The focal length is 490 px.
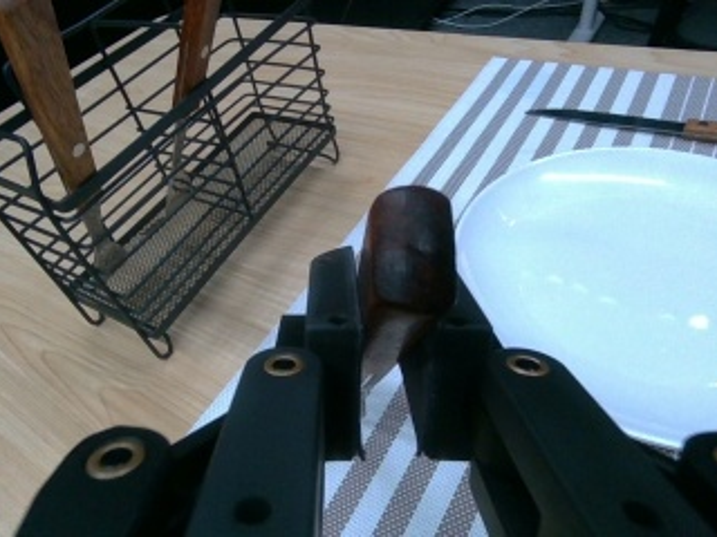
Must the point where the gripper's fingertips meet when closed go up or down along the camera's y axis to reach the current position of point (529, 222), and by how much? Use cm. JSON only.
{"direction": "up", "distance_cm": 3.5}

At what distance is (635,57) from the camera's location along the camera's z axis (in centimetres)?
43.7

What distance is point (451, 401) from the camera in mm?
81

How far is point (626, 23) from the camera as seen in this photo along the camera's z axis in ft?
5.666

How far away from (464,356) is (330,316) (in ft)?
0.073

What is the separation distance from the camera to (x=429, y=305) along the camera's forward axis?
2.96 inches

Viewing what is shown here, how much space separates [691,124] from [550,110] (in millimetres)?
94

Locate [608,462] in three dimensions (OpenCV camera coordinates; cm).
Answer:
(2.7, 2.1, 5.5)

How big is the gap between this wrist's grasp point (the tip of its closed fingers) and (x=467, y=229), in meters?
0.195

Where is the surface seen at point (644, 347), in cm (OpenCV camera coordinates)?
(13.8, 3.9, 24.4)

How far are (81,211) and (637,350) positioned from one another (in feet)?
0.865

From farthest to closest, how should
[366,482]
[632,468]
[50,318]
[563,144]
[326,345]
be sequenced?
1. [563,144]
2. [50,318]
3. [366,482]
4. [326,345]
5. [632,468]

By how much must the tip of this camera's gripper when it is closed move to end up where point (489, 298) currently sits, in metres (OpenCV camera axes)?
(0.068, 0.010, 0.154)

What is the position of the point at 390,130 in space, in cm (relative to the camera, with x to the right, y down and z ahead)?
(2.7, -11.5, 40.9)

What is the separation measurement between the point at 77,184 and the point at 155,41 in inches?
21.08

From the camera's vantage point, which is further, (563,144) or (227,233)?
(563,144)

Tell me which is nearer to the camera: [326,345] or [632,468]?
[632,468]

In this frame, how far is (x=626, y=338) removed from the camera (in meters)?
0.249

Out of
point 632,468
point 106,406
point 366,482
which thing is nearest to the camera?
point 632,468

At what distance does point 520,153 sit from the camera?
1.200 feet

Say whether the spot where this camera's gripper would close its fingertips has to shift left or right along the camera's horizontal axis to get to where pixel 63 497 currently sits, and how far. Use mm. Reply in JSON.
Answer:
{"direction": "left", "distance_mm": 32}

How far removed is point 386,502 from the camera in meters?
0.213

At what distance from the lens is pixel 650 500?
50mm

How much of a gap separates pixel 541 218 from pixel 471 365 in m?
0.256

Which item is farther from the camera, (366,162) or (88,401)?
(366,162)

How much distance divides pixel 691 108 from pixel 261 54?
0.421 m

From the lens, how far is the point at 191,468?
63 mm
